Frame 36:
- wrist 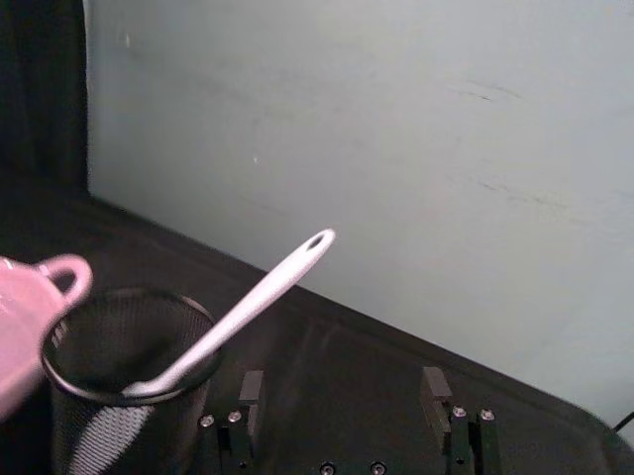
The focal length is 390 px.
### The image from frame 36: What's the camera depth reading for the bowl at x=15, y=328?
30.0 centimeters

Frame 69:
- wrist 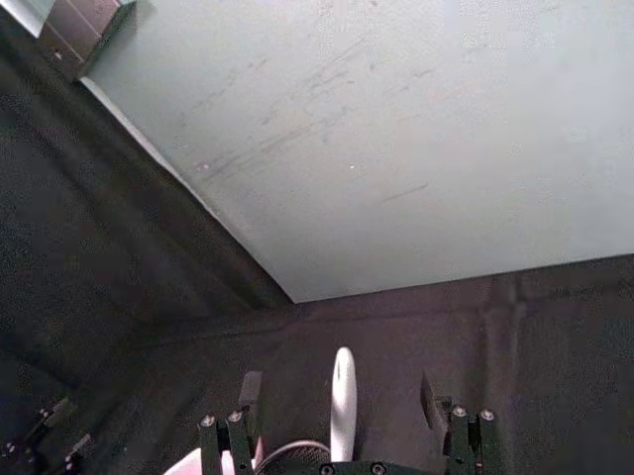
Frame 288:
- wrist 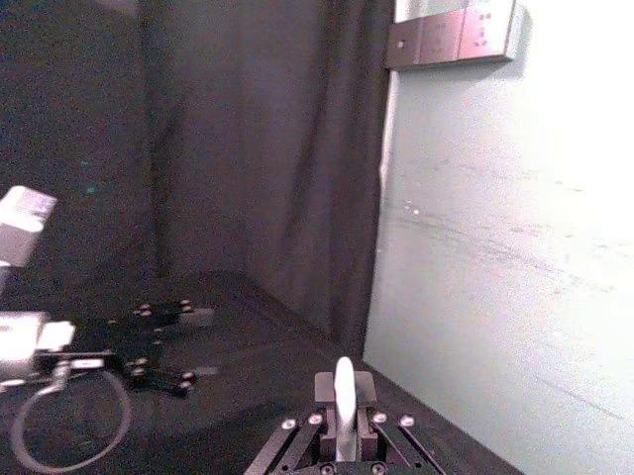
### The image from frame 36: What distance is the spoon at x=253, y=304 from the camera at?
21.1 centimeters

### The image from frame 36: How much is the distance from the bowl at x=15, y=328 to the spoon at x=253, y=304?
22.1 centimeters

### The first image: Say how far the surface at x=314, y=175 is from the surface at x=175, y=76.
34.8 centimeters

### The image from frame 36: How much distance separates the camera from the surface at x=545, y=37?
56.9 centimeters

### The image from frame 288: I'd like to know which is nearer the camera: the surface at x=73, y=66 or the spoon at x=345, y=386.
The spoon at x=345, y=386

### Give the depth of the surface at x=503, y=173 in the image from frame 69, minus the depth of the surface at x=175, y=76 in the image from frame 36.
-14.0 centimeters

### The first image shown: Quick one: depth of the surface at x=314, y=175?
76.0 centimeters

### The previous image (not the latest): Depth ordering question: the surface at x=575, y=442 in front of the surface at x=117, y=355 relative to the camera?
Yep

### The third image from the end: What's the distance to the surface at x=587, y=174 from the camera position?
61.3 centimeters

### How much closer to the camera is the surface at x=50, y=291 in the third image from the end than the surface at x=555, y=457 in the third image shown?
39.3 centimeters

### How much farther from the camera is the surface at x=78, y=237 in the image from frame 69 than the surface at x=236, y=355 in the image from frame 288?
28.1 centimeters

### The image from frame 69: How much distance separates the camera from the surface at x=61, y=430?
72.7 centimeters

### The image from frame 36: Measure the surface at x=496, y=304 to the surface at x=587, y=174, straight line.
27.1 centimeters

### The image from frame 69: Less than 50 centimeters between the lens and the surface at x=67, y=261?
Nope

